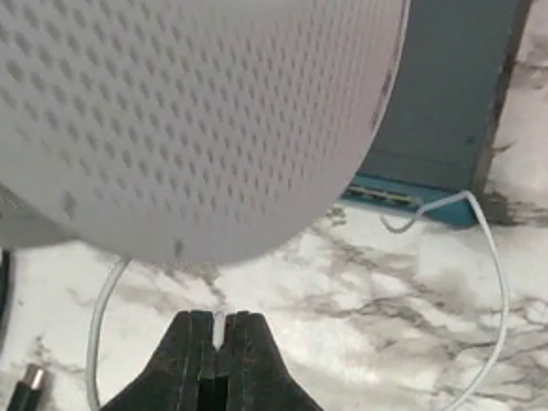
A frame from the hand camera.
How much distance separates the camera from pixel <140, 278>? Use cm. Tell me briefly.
Along the camera's viewing axis, pixel <140, 278> is 49.2 cm out.
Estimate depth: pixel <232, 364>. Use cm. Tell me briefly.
Along the camera's viewing axis, pixel <232, 364> is 11.0 cm out.
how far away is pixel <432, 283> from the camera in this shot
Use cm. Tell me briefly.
Pixel <432, 283> has a depth from the camera of 42.5 cm.
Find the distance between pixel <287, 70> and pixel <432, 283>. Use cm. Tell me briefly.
Between pixel <287, 70> and pixel <432, 283>, the distance is 27.3 cm.
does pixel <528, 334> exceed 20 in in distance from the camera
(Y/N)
N.
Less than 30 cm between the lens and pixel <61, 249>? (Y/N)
N.
